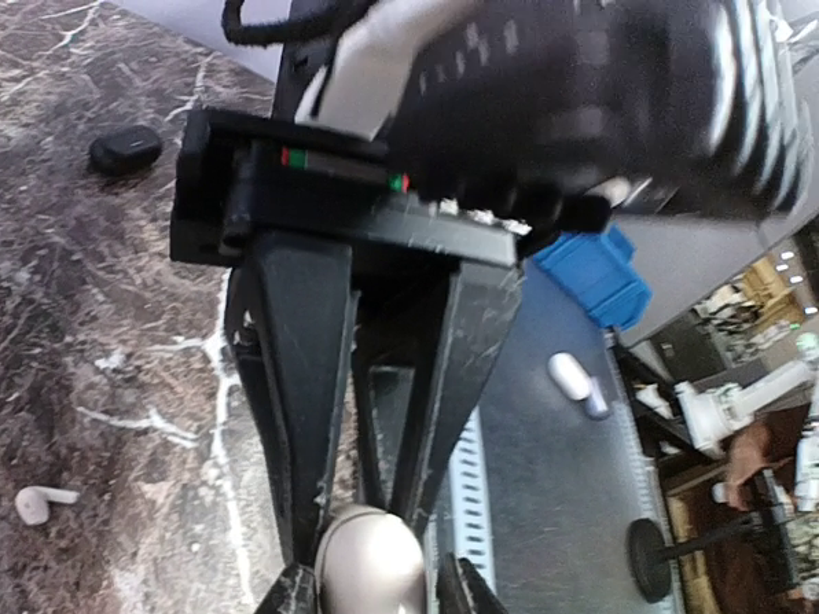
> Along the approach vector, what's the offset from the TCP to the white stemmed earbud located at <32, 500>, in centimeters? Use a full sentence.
The axial distance from the jaws to the white stemmed earbud located at <32, 500> is 6.1 cm.
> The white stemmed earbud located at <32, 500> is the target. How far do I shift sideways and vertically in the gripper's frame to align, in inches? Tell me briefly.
You'd move 6.2 in left and 2.1 in down.
